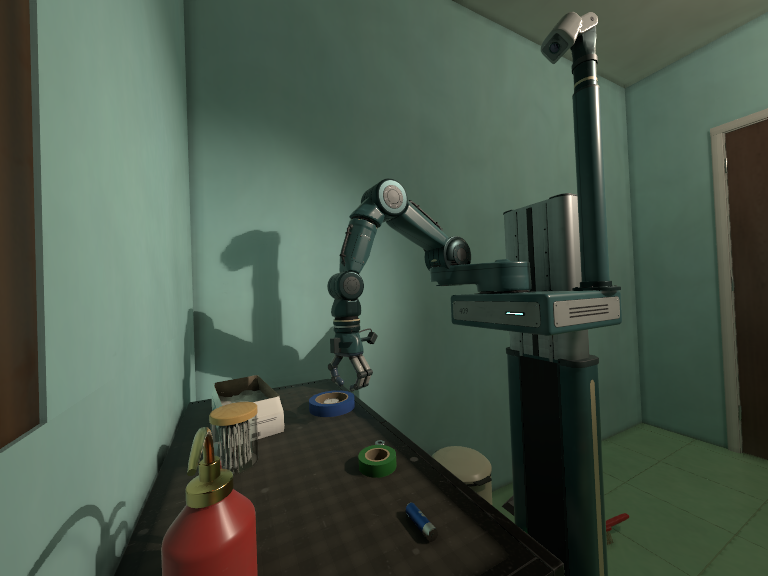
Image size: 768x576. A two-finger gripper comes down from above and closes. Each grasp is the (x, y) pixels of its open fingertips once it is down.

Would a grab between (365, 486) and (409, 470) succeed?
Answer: No

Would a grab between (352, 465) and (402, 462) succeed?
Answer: Yes

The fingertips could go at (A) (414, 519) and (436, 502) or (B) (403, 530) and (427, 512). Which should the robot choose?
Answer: B

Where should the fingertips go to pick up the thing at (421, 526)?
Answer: [[408, 531], [431, 519]]

